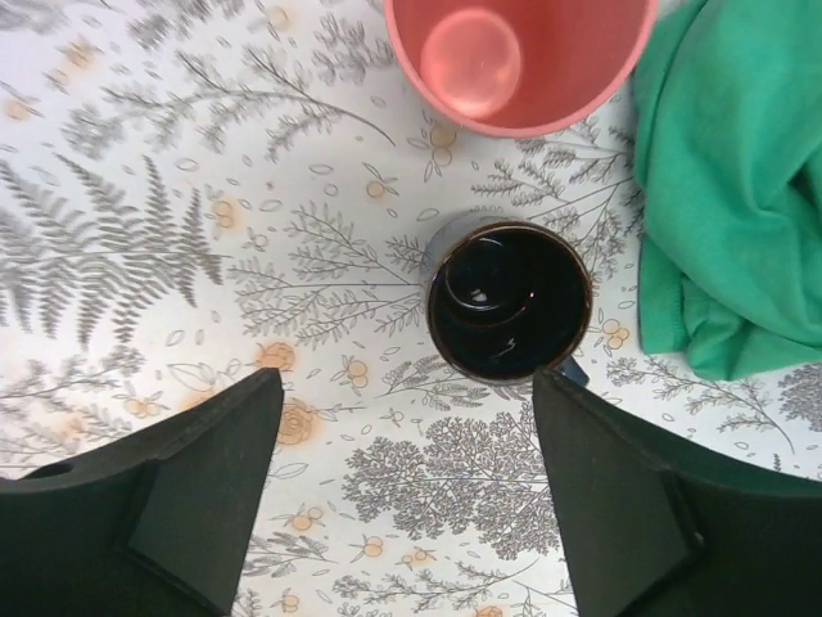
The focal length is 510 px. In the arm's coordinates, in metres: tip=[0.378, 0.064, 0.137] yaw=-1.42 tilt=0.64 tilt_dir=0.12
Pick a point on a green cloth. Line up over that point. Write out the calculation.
Green cloth: pixel (728, 71)
Spot straight below the gripper: (405, 295)
Offset right in the picture ~ 0.126 m
Offset up in the picture ~ 0.099 m
Picture right, in the arm's axes = (cos(yaw), sin(yaw)) = (cos(-1.42), sin(-1.42)) = (0.150, -0.989)
Picture up, in the arm's axes = (-sin(yaw), cos(yaw)) = (0.989, 0.150)
Move = offset right * picture right + offset up * picture up = 0.126 * (0.150, -0.989) + 0.099 * (0.989, 0.150) = (0.117, -0.110) m
Goal = tip + move = (0.378, 0.064) + (0.117, -0.110) = (0.495, -0.046) m
Distance to move = sqrt(0.117**2 + (-0.110)**2) = 0.161 m
Lined up already (within 0.02 m)? 0.161 >= 0.02, so no
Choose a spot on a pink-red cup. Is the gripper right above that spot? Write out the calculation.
Pink-red cup: pixel (509, 67)
Spot straight below the gripper: (405, 295)
Offset right in the picture ~ 0.049 m
Offset up in the picture ~ 0.111 m
Picture right, in the arm's axes = (cos(yaw), sin(yaw)) = (cos(-1.42), sin(-1.42)) = (0.150, -0.989)
Picture up, in the arm's axes = (-sin(yaw), cos(yaw)) = (0.989, 0.150)
Move = offset right * picture right + offset up * picture up = 0.049 * (0.150, -0.989) + 0.111 * (0.989, 0.150) = (0.117, -0.032) m
Goal = tip + move = (0.378, 0.064) + (0.117, -0.032) = (0.495, 0.032) m
Distance to move = sqrt(0.117**2 + (-0.032)**2) = 0.121 m
Lined up (within 0.02 m)? 0.121 >= 0.02, so no
